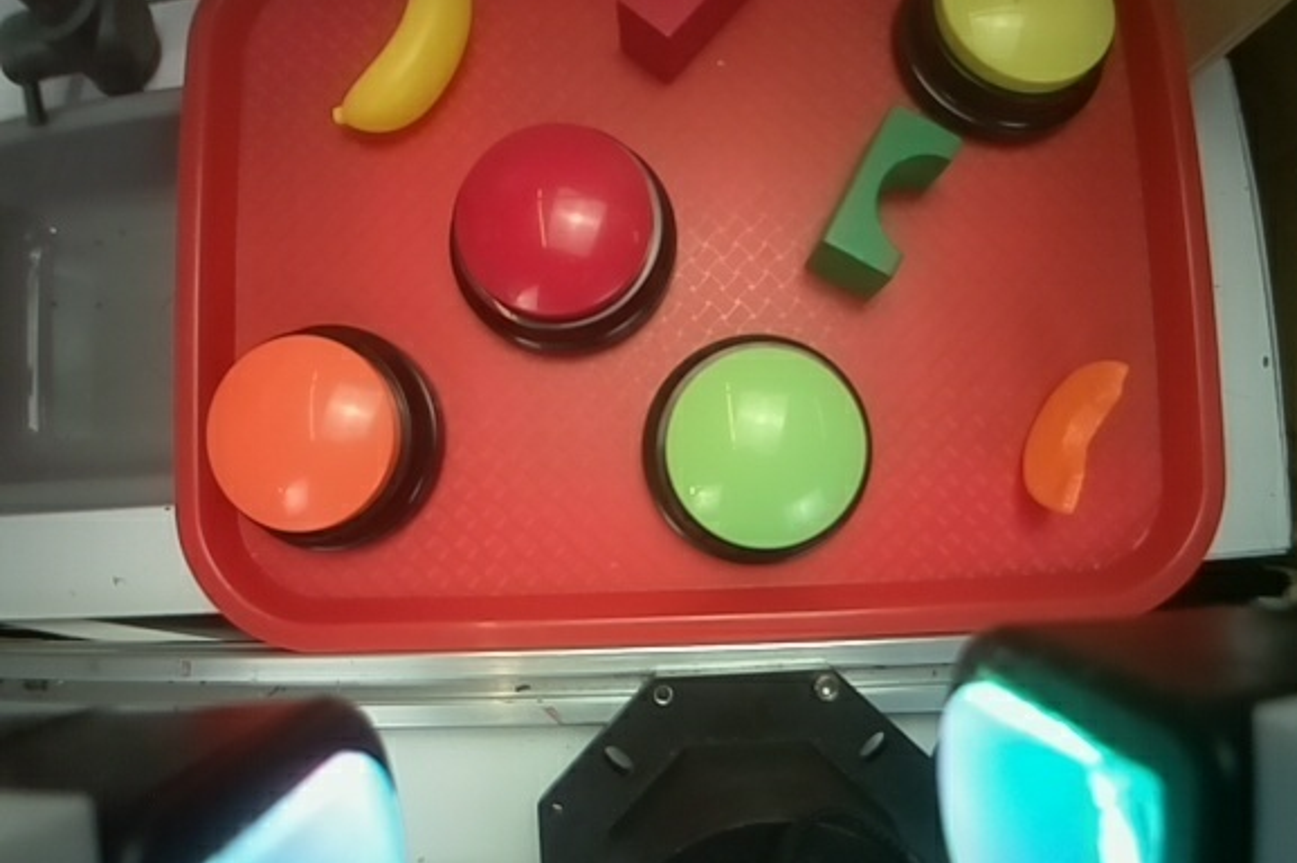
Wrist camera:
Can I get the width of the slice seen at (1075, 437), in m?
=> 0.022 m
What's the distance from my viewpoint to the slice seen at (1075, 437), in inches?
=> 10.8 in
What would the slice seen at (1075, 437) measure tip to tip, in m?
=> 0.058 m
